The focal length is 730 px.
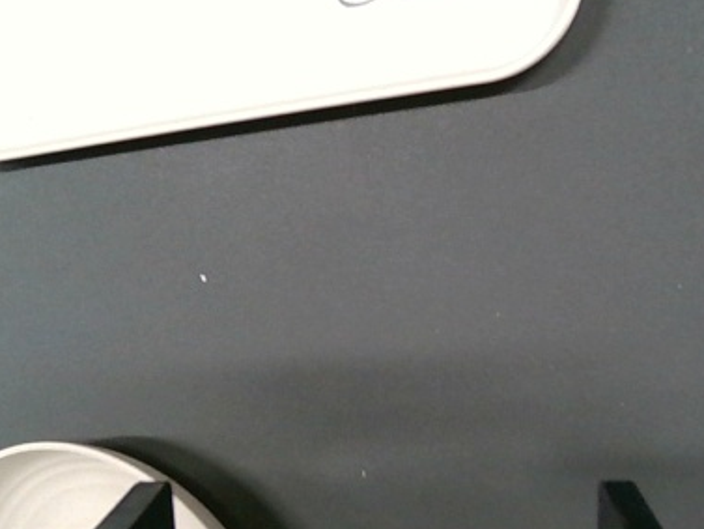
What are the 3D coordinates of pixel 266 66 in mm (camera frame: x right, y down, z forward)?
(-32, -75, 277)

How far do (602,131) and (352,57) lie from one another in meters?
0.093

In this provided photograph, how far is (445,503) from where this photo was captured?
27.0 cm

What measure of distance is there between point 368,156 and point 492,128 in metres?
0.047

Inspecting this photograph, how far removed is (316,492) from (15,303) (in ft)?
0.546

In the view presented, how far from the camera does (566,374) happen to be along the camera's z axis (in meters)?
0.245

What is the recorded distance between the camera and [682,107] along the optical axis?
8.64 inches

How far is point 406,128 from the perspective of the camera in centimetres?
25.9

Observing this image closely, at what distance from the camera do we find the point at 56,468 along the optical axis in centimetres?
32.2

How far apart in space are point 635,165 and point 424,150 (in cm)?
7.3

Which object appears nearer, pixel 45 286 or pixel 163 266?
pixel 163 266

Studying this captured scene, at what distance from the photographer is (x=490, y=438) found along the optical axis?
0.851 feet

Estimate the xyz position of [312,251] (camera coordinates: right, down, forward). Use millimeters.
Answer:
(-14, -5, 280)

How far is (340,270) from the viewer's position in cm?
27.6

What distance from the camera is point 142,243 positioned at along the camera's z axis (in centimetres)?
31.2

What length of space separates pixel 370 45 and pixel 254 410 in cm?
15.1

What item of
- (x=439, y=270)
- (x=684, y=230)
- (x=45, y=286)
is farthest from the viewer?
(x=45, y=286)

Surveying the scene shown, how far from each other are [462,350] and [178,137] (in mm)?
143

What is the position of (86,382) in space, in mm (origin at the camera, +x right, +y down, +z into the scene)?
(-117, 52, 334)

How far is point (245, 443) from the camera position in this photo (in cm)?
30.3

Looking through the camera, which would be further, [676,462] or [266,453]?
[266,453]

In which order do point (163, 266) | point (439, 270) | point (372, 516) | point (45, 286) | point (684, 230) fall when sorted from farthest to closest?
point (45, 286)
point (163, 266)
point (372, 516)
point (439, 270)
point (684, 230)
